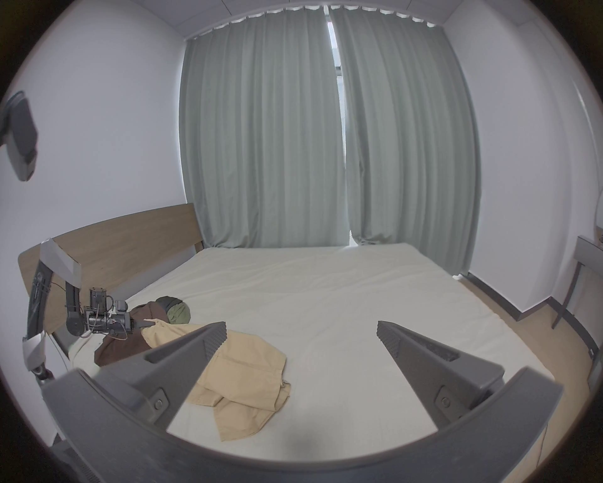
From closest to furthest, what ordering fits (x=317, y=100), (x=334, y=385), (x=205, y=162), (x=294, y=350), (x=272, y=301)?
(x=334, y=385), (x=294, y=350), (x=272, y=301), (x=317, y=100), (x=205, y=162)

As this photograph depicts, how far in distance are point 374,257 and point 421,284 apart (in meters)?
0.41

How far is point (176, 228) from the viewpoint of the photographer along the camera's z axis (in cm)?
118.7

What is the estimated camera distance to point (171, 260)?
113.5 cm

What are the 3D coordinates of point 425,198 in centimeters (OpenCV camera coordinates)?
(107.3, -37.4, 118.0)

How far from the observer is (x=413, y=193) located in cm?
118.0

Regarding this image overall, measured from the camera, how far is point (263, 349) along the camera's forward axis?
40.2cm

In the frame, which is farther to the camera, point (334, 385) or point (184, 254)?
point (184, 254)

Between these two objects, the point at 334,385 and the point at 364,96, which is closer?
the point at 334,385

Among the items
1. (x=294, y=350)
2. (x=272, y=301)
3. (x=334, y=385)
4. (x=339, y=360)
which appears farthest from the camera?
(x=272, y=301)

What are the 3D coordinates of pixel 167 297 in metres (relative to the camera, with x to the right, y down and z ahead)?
(-0.682, 0.278, 0.661)

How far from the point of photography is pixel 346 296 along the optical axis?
28.39 inches

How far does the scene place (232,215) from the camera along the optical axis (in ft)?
4.72

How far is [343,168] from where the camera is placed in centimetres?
120.4

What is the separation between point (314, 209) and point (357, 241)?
1.515ft

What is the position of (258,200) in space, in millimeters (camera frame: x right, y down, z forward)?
(-378, -364, 1391)

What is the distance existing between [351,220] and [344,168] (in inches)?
16.76

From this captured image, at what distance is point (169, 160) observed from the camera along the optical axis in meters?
1.14

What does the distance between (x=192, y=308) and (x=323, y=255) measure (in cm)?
92.0

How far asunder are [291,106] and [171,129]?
115.8 centimetres

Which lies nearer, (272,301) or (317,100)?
(272,301)

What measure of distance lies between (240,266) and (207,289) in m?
0.31

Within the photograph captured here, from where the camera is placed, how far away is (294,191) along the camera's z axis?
1.32 metres
